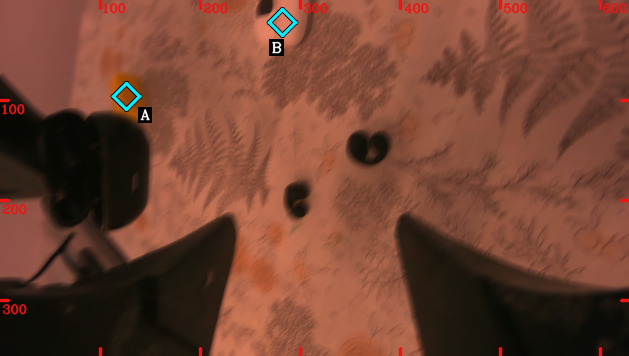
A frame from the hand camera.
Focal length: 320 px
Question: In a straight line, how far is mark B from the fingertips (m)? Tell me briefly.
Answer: 0.156m, roughly.

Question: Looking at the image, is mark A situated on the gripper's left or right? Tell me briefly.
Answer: Left, as far as I can tell.

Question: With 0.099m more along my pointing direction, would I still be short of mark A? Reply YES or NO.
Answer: YES

